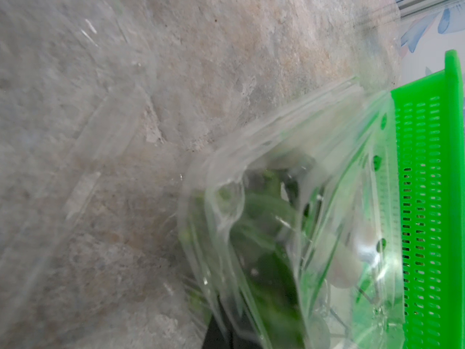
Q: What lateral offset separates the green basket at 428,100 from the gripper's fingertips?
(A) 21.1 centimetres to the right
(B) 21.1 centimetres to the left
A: (A) 21.1 centimetres to the right
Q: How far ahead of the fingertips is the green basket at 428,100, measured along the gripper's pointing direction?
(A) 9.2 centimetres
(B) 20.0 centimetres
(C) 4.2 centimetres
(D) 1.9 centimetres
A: (B) 20.0 centimetres
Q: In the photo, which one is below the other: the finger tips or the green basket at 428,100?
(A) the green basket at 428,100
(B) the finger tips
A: (B) the finger tips
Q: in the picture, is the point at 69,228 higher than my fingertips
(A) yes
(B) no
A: (A) yes
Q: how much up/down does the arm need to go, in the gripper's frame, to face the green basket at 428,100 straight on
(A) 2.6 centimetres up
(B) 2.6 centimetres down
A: (A) 2.6 centimetres up
